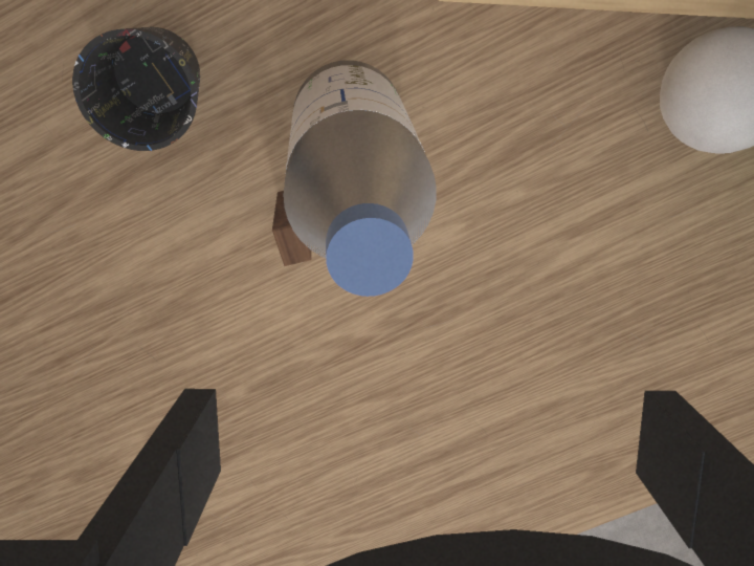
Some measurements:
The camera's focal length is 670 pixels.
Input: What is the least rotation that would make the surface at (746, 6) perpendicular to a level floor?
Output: 90°
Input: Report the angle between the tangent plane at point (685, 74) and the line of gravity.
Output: 15°
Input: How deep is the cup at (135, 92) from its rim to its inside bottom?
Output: 4.4 cm
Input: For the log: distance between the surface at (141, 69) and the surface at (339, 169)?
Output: 17.4 cm
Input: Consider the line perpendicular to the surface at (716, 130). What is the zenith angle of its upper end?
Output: 38°
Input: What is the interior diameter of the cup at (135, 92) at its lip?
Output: 5.3 cm
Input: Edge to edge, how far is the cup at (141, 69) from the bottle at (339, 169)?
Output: 4.7 cm
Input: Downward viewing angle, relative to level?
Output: 61°
